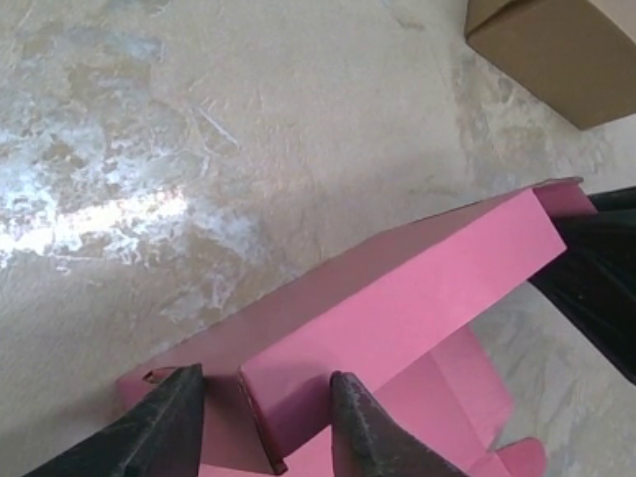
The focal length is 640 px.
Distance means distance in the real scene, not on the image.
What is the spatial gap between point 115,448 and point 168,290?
12.2cm

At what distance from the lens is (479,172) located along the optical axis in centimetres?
32.2

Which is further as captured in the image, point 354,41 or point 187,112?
point 354,41

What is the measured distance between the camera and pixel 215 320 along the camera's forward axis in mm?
222

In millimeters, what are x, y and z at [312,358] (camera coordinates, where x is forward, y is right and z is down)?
(146, -1, 28)

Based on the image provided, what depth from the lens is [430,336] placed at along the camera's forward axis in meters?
0.17

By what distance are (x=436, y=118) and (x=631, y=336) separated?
0.13 metres

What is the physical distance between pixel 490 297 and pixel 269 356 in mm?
77

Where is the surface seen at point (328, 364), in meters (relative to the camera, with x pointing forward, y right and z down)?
(0.149, 0.002, 0.030)

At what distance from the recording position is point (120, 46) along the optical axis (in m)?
0.22

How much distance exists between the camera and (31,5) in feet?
0.66

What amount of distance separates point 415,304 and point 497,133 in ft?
0.63

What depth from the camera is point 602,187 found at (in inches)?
15.41

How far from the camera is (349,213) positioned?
266 millimetres

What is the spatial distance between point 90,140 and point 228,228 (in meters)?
0.06

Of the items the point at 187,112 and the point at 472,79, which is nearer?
the point at 187,112

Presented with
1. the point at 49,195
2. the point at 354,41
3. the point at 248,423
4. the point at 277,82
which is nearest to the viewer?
the point at 248,423

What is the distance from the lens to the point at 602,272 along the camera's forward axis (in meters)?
0.23

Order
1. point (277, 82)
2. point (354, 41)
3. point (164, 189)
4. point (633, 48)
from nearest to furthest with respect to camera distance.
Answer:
point (164, 189), point (277, 82), point (354, 41), point (633, 48)

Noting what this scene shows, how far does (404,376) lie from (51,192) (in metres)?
0.15

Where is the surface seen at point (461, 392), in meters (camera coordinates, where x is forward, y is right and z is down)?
(0.284, 0.064, 0.069)

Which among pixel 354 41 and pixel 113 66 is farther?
pixel 354 41

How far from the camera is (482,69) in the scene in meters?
0.34
